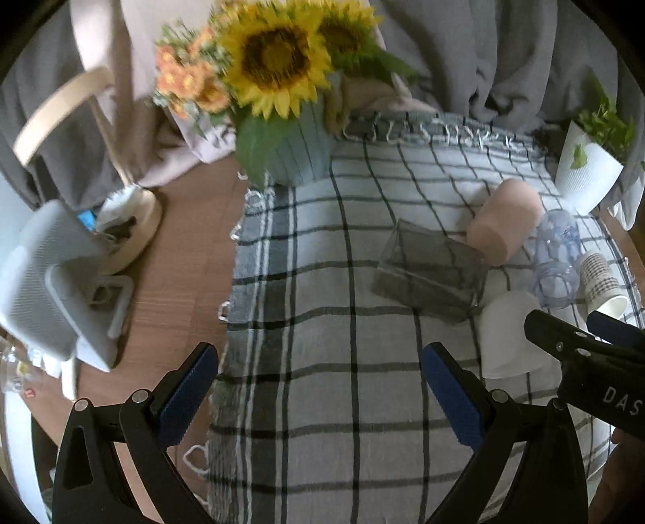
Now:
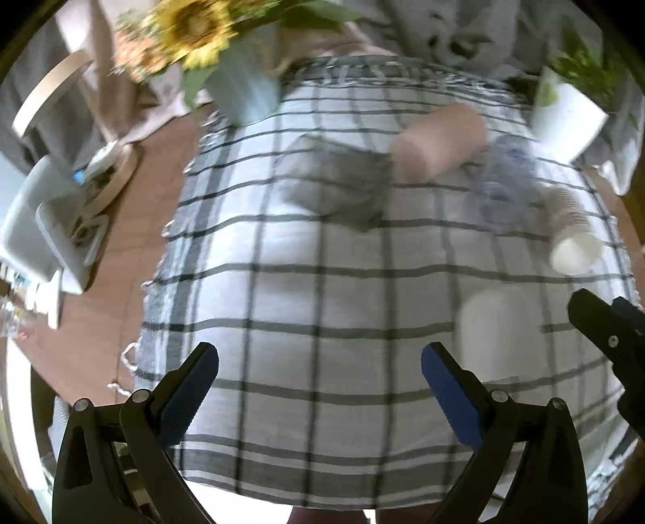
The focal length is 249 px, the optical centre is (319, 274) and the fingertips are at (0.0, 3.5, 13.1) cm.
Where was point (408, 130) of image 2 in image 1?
[481, 210]
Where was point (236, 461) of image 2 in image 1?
out of view
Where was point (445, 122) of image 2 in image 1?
[515, 205]
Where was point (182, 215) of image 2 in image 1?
[241, 297]
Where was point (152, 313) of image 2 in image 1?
[224, 416]
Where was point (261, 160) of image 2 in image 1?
[331, 235]
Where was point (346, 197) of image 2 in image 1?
[434, 287]
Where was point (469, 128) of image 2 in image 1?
[531, 208]
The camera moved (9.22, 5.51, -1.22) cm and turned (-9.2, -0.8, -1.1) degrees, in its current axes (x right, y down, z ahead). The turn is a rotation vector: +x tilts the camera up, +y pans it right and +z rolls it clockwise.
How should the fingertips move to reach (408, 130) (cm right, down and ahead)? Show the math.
Same point in image 1: (481, 210)
Lens distortion: too large to triangulate
Depth by eye: about 20.9 cm
Right of the camera: about 9.0 cm
Down from the camera: about -14.5 cm
From the fingertips = (right, down, depth) - fingertips = (9.0, -14.5, 20.9) - (0.0, 3.5, 13.1) = (9.0, -18.0, 7.8) cm
Would the fingertips close on that exact spot? no
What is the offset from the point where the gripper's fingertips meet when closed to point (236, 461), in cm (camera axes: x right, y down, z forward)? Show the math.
Same point in image 1: out of view, so can't triangulate
Depth by eye: about 15.8 cm
Right of the camera: about -7.1 cm
Down from the camera: about 16.0 cm
From the fingertips = (right, down, depth) - fingertips = (-7.1, 16.0, 15.8) - (0.0, 3.5, 13.1) = (-7.1, 12.5, 2.7) cm
Would the fingertips close on that exact spot? no
